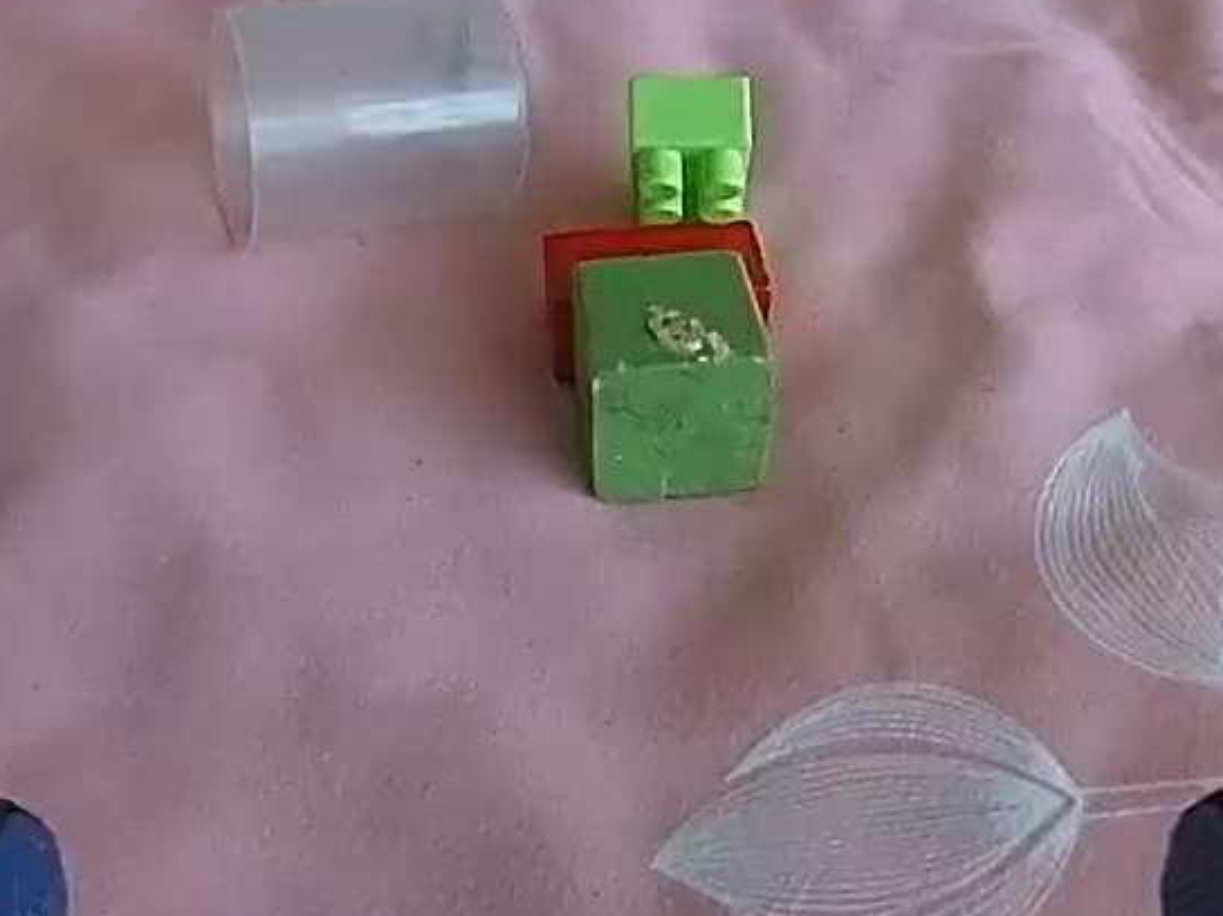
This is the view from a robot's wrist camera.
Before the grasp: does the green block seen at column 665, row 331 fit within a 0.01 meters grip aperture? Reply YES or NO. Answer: NO
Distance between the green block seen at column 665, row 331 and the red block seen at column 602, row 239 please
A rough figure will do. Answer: About 0.04 meters
